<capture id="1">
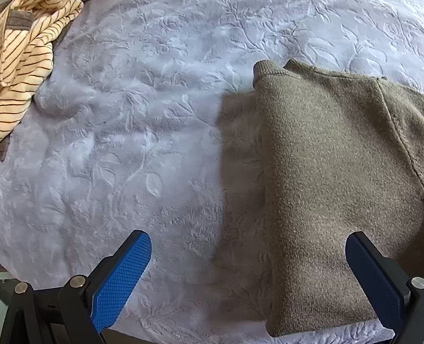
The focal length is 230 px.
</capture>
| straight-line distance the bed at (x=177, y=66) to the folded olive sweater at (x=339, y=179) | 278 millimeters. |
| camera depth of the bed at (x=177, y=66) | 326 millimeters. |
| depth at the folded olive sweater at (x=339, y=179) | 187 millimeters. |
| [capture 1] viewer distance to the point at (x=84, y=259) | 249 millimeters. |
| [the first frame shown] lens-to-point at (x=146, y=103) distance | 316 millimeters. |
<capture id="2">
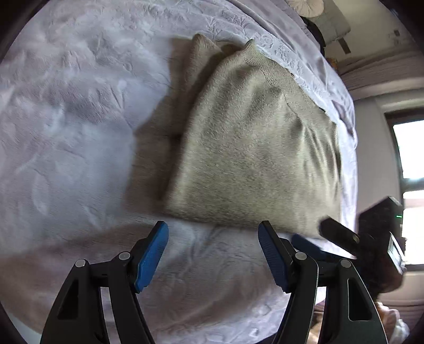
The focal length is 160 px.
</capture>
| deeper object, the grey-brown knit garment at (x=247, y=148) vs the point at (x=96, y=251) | The grey-brown knit garment at (x=247, y=148). |
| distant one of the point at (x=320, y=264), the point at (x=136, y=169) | The point at (x=136, y=169). |
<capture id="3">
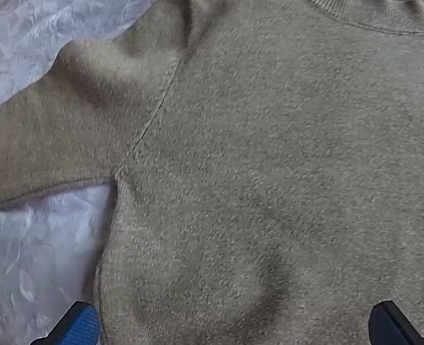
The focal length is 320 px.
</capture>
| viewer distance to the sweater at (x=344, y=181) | 183 millimeters. |
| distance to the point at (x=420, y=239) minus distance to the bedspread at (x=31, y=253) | -90 millimeters. |
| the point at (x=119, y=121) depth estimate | 255 millimeters. |
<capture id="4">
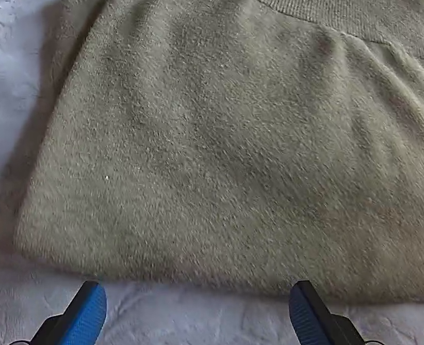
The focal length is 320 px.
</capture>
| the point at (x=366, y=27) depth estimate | 220 millimeters. |
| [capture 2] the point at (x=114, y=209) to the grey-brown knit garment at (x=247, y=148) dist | 134 millimeters. |
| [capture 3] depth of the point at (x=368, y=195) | 177 millimeters. |
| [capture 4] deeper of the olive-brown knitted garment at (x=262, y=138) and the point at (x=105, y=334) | The olive-brown knitted garment at (x=262, y=138). |
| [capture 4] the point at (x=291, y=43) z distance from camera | 211 millimeters. |
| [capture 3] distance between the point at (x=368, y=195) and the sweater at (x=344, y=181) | 17 millimeters. |
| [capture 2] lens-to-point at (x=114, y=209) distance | 106 millimeters. |
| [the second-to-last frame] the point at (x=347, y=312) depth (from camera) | 158 millimeters. |
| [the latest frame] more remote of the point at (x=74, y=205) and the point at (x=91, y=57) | The point at (x=91, y=57). |
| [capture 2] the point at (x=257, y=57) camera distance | 196 millimeters. |
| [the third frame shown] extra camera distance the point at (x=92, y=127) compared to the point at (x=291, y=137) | 61 millimeters. |
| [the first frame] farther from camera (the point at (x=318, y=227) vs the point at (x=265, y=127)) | The point at (x=265, y=127). |
